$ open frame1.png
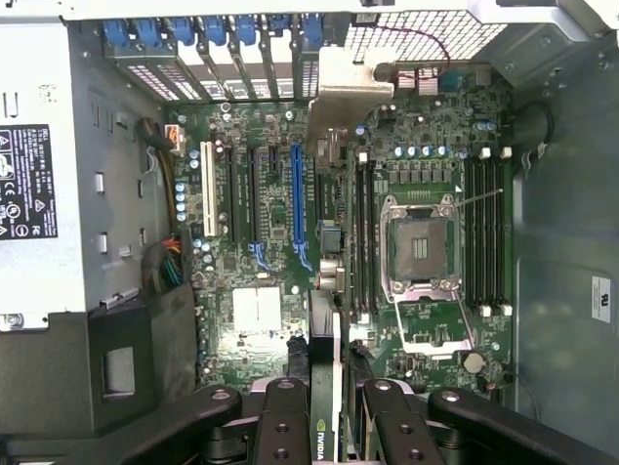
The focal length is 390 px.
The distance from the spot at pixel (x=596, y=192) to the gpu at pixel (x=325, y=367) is 9 inches.
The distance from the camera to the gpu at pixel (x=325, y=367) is 5 inches.
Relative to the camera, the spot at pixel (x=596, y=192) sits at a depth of 10 inches.
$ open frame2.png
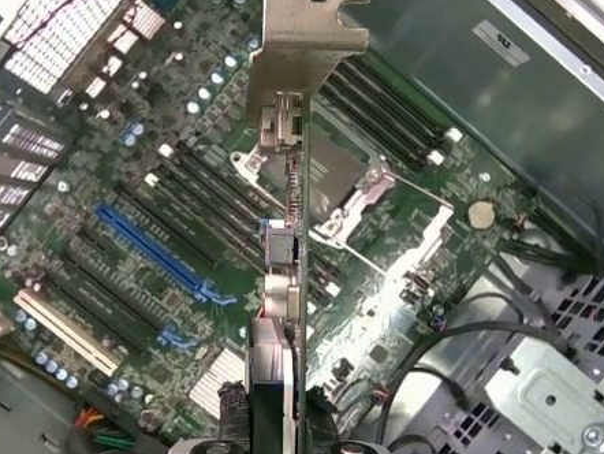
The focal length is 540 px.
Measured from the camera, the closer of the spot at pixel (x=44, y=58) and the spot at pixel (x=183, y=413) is the spot at pixel (x=44, y=58).
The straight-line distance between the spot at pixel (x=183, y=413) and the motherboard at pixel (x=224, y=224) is 5 inches.
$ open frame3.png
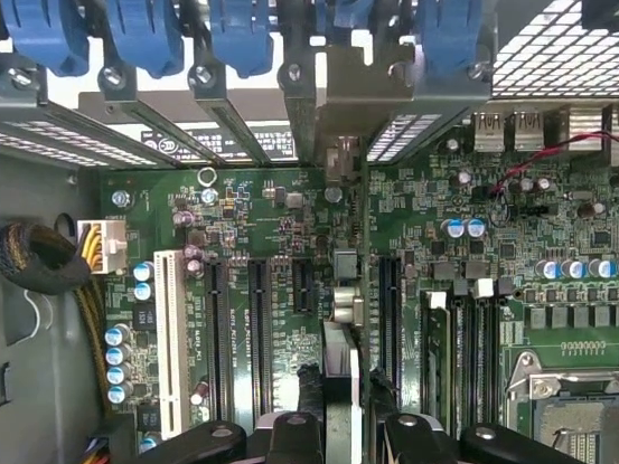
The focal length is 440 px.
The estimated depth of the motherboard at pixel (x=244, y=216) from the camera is 8 inches.
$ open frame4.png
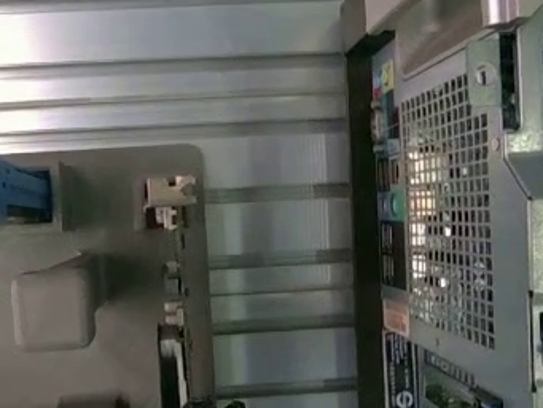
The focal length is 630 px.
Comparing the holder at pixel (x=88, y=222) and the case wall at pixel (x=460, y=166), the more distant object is the holder.
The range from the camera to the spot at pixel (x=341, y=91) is 15 inches.
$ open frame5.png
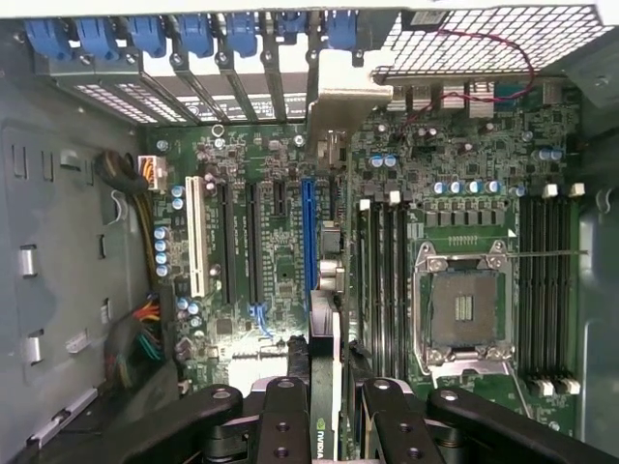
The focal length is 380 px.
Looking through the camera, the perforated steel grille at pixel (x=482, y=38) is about 7 inches away.
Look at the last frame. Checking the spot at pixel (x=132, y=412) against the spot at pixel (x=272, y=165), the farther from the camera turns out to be the spot at pixel (x=272, y=165).
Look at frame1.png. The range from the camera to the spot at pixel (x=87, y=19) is 8 inches.
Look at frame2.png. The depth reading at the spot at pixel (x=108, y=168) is 15 inches.
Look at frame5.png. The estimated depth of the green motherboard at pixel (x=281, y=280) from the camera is 11 inches.
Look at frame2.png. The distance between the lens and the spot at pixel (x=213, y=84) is 15 inches.
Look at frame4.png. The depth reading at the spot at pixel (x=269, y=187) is 15 inches.
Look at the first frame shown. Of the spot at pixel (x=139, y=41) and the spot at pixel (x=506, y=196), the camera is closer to the spot at pixel (x=139, y=41).
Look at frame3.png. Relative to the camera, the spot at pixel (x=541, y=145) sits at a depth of 8 inches.
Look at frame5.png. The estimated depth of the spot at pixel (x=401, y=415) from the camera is 4 inches.
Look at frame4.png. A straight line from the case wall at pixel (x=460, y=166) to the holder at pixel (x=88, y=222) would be 8 inches long.
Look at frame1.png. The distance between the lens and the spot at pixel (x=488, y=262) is 15 inches.
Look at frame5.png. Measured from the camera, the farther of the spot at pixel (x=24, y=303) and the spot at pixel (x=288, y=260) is the spot at pixel (x=288, y=260).
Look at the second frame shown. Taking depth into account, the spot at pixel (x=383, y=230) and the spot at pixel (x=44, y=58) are 10 inches apart.
